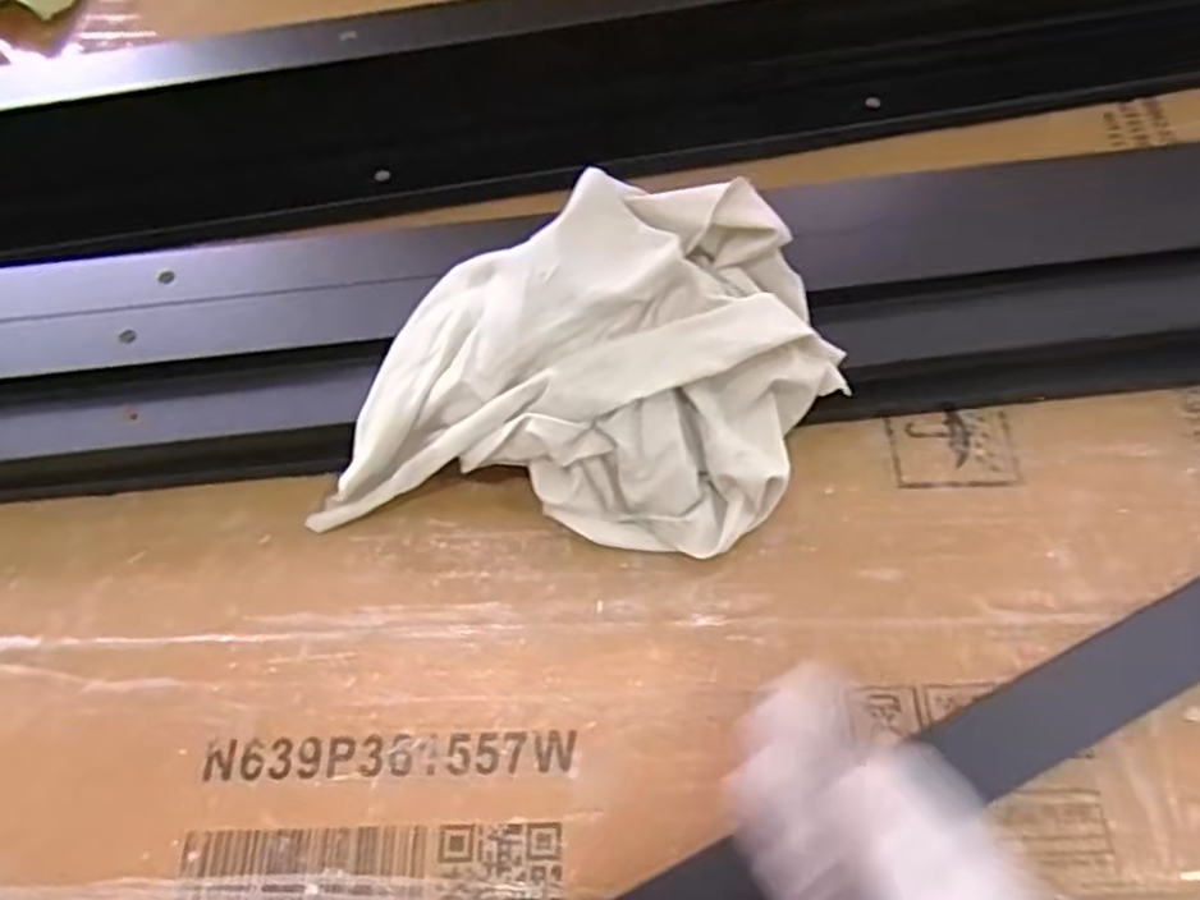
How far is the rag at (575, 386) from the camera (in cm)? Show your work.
Edges: (370, 386), (847, 386)
Real size ≈ 23.5 cm
Size in pixels = 847 − 370 = 477 px
Focal length ≈ 800 px
Distance from the camera = focal length × real size ÷ size in pixels = 800 × 23.5 ÷ 477 = 39.4 cm
